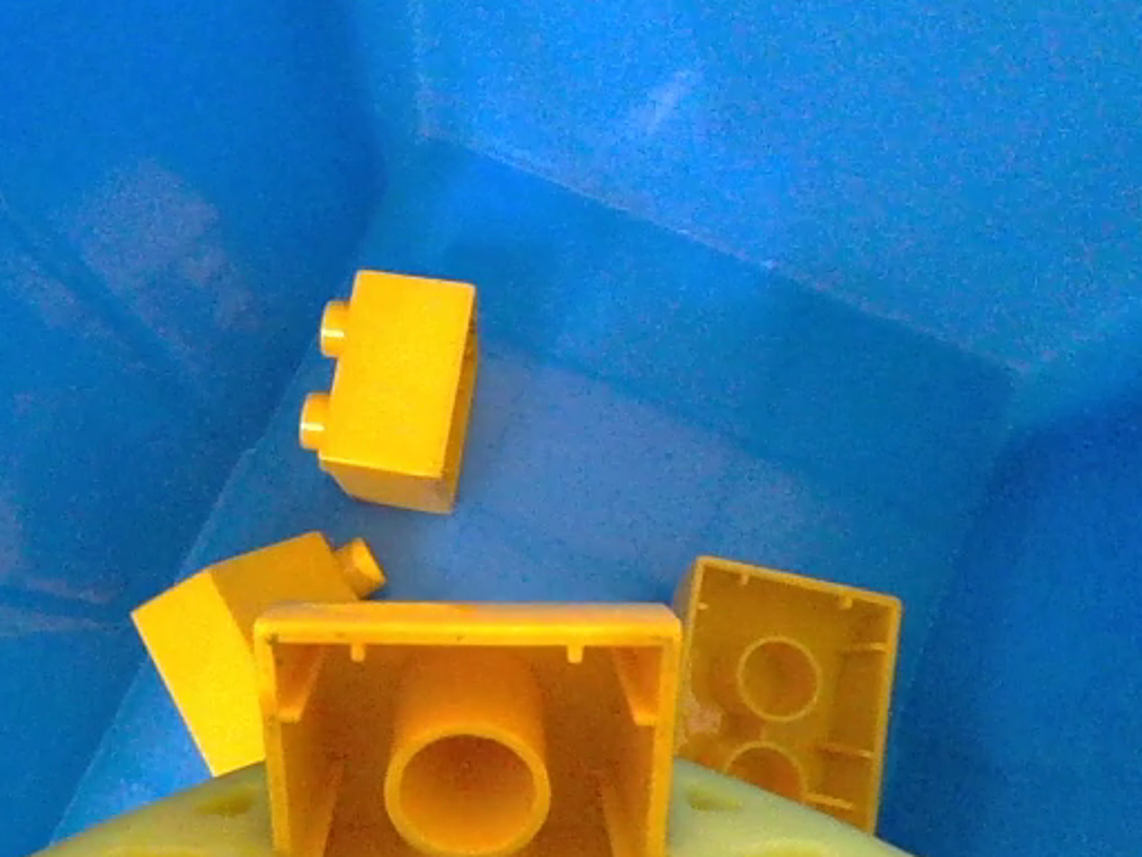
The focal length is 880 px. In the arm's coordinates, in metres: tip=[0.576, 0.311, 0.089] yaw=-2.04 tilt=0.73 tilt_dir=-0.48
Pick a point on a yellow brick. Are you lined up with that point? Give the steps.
Yellow brick: at (462, 768)
Where the gripper would land if lowered straight down: (463, 809)
Offset right in the image ≈ 0.000 m
Offset up in the image ≈ 0.004 m
Image right, in the arm's axes = (cos(yaw), sin(yaw)) = (cos(-2.04), sin(-2.04)) = (-0.452, -0.892)
Image up, in the arm's axes = (-sin(yaw), cos(yaw)) = (0.892, -0.452)
Move = offset right * image right + offset up * image up = 0.000 * (-0.452, -0.892) + 0.004 * (0.892, -0.452) = (0.004, -0.002) m
Goal = tip + move = (0.576, 0.311) + (0.004, -0.002) = (0.580, 0.309) m
Distance to move = sqrt(0.004^2 + (-0.002)^2) = 0.004 m
Lined up (within 0.02 m)? 0.004 < 0.02, so yes
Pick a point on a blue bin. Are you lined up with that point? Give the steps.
Blue bin: at (748, 119)
Where the gripper would land if lowered straight down: (463, 809)
Offset right in the image ≈ 0.046 m
Offset up in the image ≈ 0.097 m
Image right, in the arm's axes = (cos(yaw), sin(yaw)) = (cos(-2.04), sin(-2.04)) = (-0.452, -0.892)
Image up, in the arm's axes = (-sin(yaw), cos(yaw)) = (0.892, -0.452)
Move = offset right * image right + offset up * image up = 0.046 * (-0.452, -0.892) + 0.097 * (0.892, -0.452) = (0.066, -0.085) m
Goal = tip + move = (0.576, 0.311) + (0.066, -0.085) = (0.642, 0.226) m
Distance to move = sqrt(0.066^2 + (-0.085)^2) = 0.108 m
Lined up (within 0.02 m)? 0.108 >= 0.02, so no
